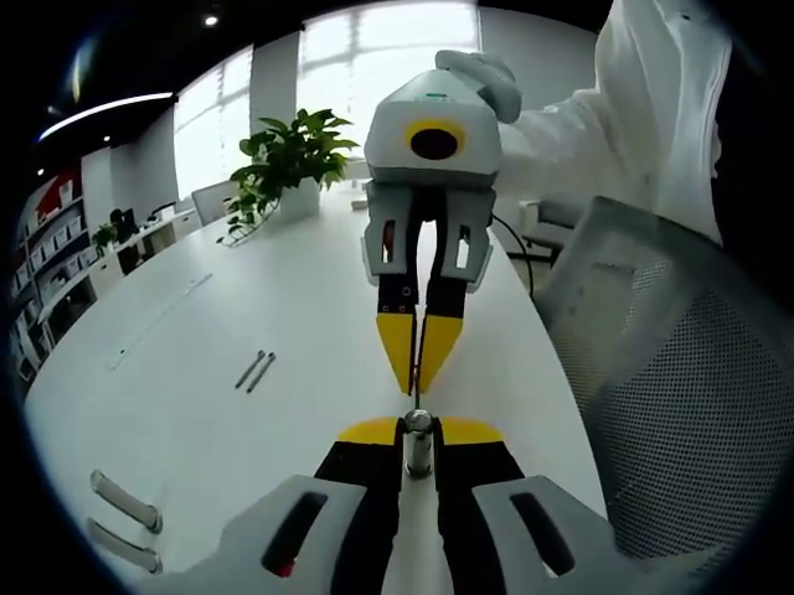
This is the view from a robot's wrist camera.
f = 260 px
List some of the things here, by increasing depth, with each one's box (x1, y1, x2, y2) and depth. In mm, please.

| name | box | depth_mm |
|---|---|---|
| green potted plant | [228, 109, 359, 234] | 631 |
| gray mesh chair | [191, 181, 239, 226] | 1157 |

